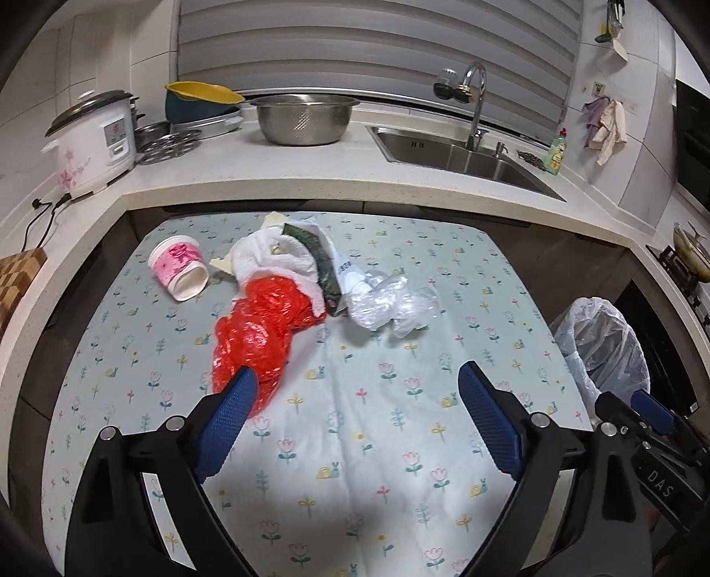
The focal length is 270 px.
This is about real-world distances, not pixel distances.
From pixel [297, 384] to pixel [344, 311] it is 10.8cm.
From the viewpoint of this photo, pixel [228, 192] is 42.9cm away.
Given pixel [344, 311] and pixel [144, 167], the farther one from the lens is pixel [144, 167].
